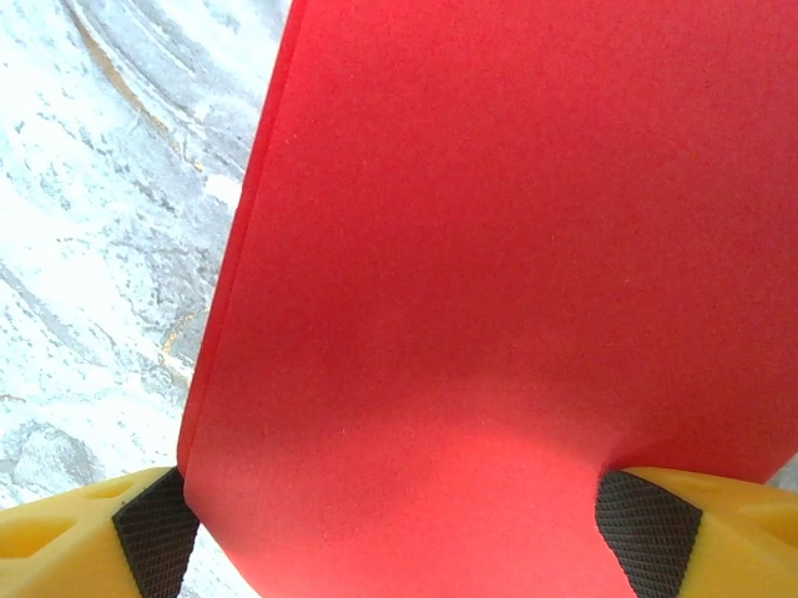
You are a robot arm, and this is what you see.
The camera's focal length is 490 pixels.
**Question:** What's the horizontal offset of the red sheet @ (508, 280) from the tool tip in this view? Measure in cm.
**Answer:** 1.6 centimetres right.

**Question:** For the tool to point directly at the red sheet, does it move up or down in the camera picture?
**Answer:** Up.

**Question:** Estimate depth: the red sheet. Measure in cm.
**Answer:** 7.8 centimetres.

